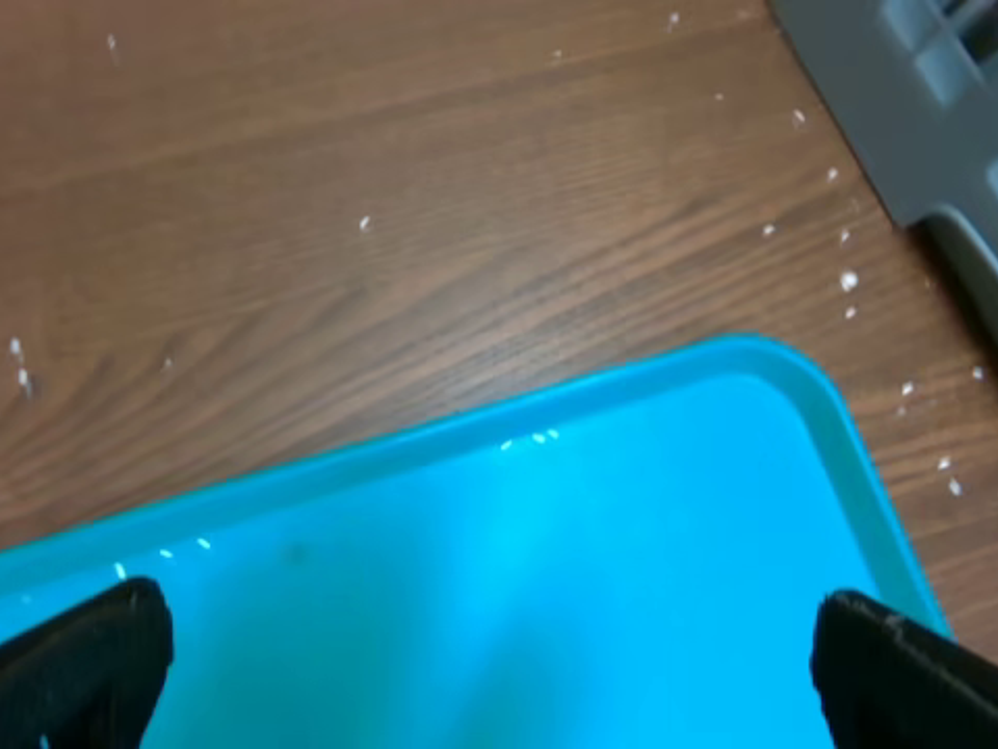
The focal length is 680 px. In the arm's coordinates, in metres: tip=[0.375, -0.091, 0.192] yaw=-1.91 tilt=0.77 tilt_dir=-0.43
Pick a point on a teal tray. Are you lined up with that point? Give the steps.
Teal tray: pixel (531, 575)
Where the gripper would land if it went straight down: (448, 602)
Offset right in the picture ~ 0.035 m
Offset up in the picture ~ 0.011 m
Picture right, in the arm's axes = (cos(yaw), sin(yaw)) = (cos(-1.91), sin(-1.91)) = (-0.333, -0.943)
Picture up, in the arm's axes = (-sin(yaw), cos(yaw)) = (0.943, -0.333)
Move = offset right * picture right + offset up * picture up = 0.035 * (-0.333, -0.943) + 0.011 * (0.943, -0.333) = (-0.001, -0.037) m
Target = tip + move = (0.375, -0.091) + (-0.001, -0.037) = (0.374, -0.128) m
Length of the move = sqrt((-0.001)**2 + (-0.037)**2) = 0.037 m
Lined up (within 0.02 m)? 0.037 >= 0.02, so no
